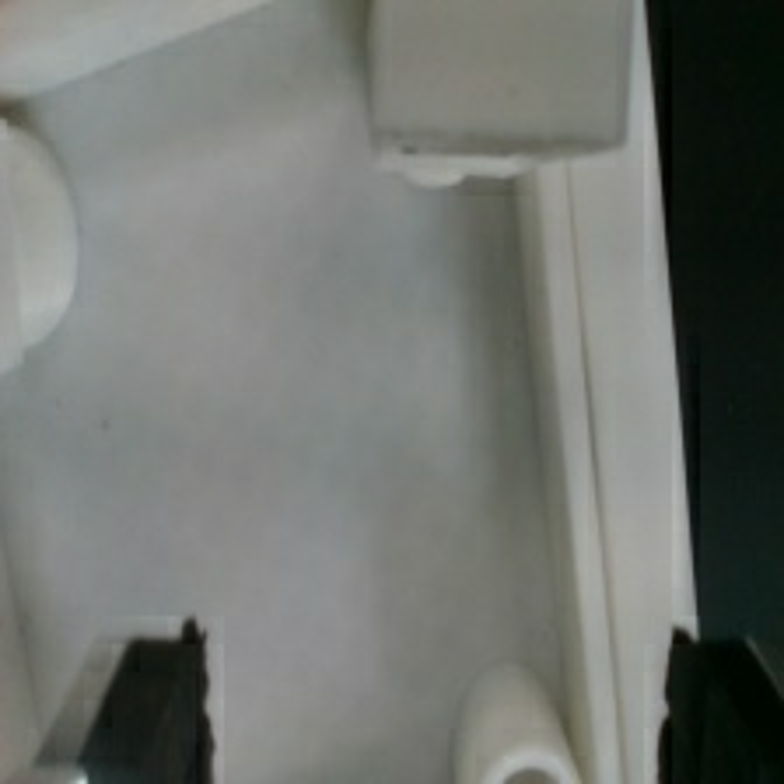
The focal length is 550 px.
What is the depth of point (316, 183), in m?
0.152
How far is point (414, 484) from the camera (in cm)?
16.1
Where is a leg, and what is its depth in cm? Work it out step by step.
Pixel: (509, 89)
Opposite edges: (372, 92), (624, 92)
Span in pixels = 624 − 372 = 252 px
True span ≈ 2.8 cm
Depth = focal length × true span / span in pixels = 550 × 2.8 / 252 = 6.1 cm
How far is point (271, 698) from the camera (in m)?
0.165
